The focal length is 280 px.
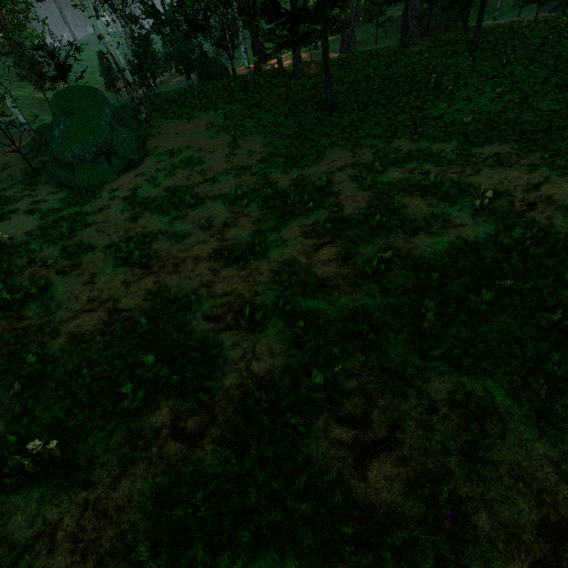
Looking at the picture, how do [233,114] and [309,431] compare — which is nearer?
[309,431]

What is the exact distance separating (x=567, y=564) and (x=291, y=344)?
4825 mm

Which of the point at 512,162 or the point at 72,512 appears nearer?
the point at 72,512

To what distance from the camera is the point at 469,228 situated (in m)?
8.45

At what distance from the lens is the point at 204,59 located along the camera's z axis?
32.1 meters

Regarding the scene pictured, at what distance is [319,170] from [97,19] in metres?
18.9

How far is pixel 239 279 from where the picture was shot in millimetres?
8625

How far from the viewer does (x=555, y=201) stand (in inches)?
343

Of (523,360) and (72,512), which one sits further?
(523,360)

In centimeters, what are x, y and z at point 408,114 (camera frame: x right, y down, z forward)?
(704, -954, 1603)

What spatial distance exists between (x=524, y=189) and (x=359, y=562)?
11353mm

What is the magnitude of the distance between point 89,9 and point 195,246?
20152 millimetres

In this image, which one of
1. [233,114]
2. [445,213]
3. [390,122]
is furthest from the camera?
[233,114]

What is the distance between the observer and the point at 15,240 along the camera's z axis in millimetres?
12391

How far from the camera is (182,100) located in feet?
73.9

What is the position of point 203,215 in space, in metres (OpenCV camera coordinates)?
(-3.53, -3.03, 12.49)

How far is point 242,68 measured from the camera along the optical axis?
41.0 metres

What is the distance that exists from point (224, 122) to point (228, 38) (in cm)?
2426

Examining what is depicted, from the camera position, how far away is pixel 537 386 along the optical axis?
4.74 meters

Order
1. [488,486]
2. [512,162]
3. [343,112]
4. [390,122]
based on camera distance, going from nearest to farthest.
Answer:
[488,486], [512,162], [390,122], [343,112]

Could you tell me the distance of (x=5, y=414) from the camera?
244 inches

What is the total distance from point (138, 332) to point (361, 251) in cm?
668

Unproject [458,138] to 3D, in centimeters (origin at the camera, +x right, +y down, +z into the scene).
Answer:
(855, -716, 1392)
